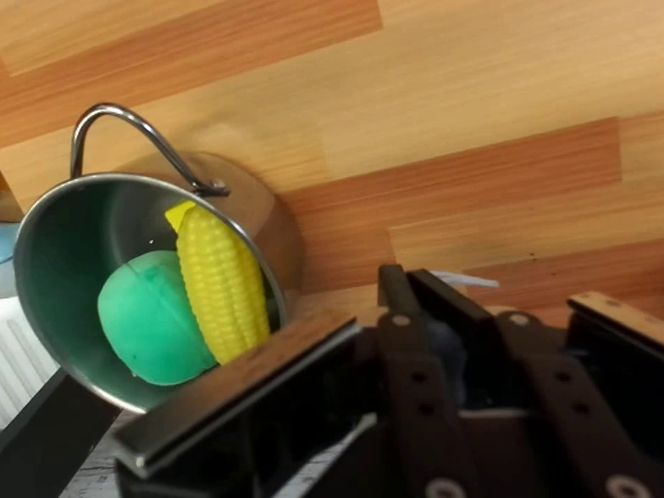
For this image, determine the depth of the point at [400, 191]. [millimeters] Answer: It's about 247 millimeters away.
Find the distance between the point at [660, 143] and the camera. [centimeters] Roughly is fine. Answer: I'd estimate 21 centimeters.
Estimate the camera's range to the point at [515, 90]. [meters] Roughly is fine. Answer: I'd say 0.22 meters.
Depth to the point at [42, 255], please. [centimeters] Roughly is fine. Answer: Roughly 24 centimeters from the viewpoint.
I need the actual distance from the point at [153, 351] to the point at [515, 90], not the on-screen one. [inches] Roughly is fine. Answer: Straight line: 8 inches.
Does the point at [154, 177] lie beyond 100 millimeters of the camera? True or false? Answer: true
